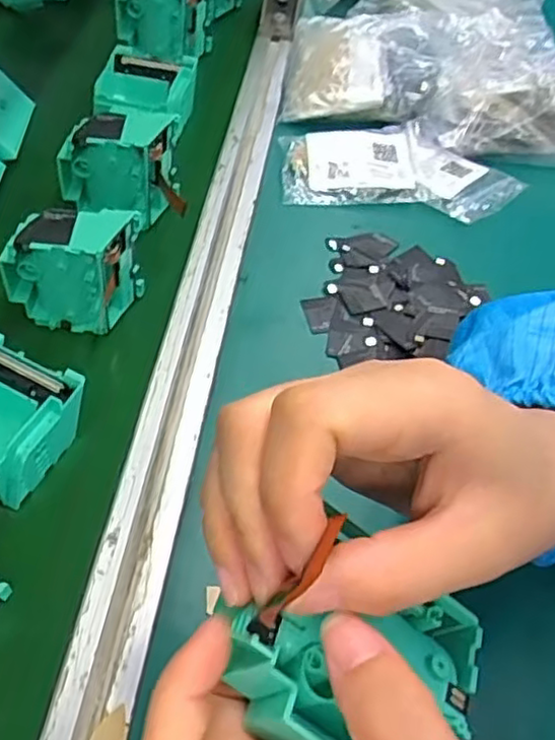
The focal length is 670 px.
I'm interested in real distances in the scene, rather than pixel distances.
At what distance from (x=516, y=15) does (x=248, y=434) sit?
0.598 metres

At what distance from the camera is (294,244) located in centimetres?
49.0

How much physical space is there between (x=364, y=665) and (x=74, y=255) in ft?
0.946

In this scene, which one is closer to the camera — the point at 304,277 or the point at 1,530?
the point at 1,530

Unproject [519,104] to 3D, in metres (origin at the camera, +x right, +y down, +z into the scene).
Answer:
(0.189, -0.212, 0.571)

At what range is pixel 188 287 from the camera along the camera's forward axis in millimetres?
458

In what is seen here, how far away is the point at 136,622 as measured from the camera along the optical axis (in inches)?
12.88

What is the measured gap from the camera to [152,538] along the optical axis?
0.352 m

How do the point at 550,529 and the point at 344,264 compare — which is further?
the point at 344,264

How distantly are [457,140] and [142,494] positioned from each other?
1.270ft

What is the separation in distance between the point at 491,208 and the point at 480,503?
399 mm

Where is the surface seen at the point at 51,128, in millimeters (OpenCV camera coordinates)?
(-194, -206, 558)

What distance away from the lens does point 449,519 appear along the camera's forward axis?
182mm

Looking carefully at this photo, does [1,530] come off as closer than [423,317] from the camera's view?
Yes

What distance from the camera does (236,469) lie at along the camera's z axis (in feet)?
0.578

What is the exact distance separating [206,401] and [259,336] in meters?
0.061

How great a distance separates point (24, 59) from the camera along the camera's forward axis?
652mm

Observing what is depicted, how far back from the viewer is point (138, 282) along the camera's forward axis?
0.442 metres

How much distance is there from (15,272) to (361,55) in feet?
1.175

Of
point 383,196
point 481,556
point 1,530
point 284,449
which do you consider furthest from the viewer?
point 383,196

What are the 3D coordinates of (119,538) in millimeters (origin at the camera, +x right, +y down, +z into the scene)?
(-85, 89, 348)

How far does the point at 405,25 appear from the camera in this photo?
2.008 feet

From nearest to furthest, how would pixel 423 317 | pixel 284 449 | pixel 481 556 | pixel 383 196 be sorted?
pixel 284 449 → pixel 481 556 → pixel 423 317 → pixel 383 196
